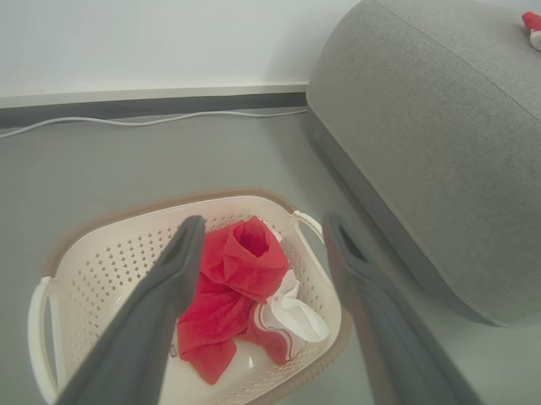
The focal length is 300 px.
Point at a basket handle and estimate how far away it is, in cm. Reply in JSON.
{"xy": [37, 337], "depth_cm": 22.7}
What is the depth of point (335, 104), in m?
0.572
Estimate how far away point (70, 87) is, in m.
0.565
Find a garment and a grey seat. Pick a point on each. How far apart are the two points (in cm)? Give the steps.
Garment: at (243, 267), depth ≈ 36.0 cm
Grey seat: at (489, 150), depth ≈ 34.9 cm
Gap in the image plane ≈ 33.0 cm
Depth gap = 36.0 − 34.9 = 1.1 cm
Total distance = √(gap in the image plane² + depth gap²) = √(33.0² + 1.1²) = 33.0 cm
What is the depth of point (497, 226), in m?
0.351
